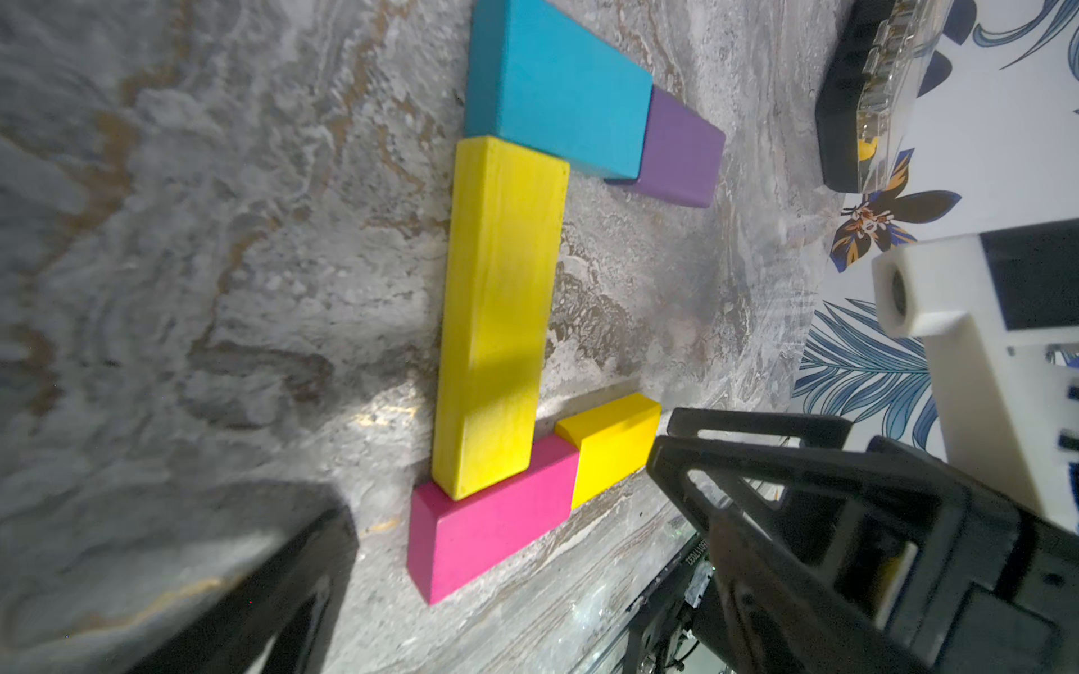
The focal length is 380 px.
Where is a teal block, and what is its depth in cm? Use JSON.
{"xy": [554, 81], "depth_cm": 9.2}
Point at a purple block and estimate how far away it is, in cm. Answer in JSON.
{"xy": [679, 148], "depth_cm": 13.7}
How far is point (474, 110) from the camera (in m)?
0.090
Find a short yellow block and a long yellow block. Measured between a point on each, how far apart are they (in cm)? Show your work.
Short yellow block: pixel (613, 450), depth: about 15.9 cm
Long yellow block: pixel (495, 315), depth: about 9.7 cm
Difference across the image: about 6.8 cm
Depth difference = 15.9 - 9.7 = 6.2 cm
Straight-line distance = sqrt(difference across the image^2 + depth difference^2) = sqrt(6.8^2 + 6.2^2) = 9.2 cm
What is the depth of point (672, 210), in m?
0.173
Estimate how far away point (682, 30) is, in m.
0.147
